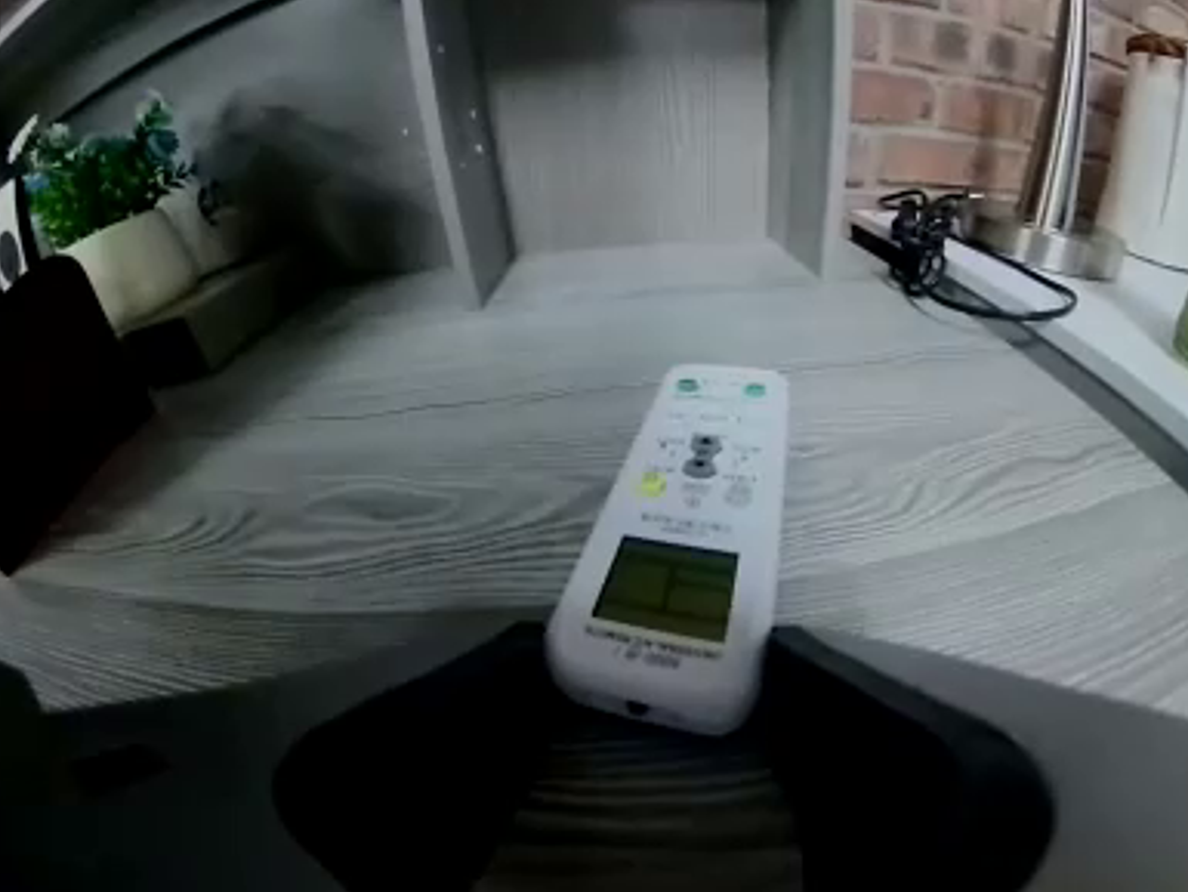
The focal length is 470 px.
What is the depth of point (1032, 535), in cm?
12.9
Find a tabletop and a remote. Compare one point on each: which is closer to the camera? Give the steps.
Tabletop: pixel (985, 489), depth ≈ 14.9 cm
Remote: pixel (686, 520), depth ≈ 12.2 cm
Depths: 12.2 < 14.9
Answer: remote
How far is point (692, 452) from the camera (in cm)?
14.3
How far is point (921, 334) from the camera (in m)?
0.249
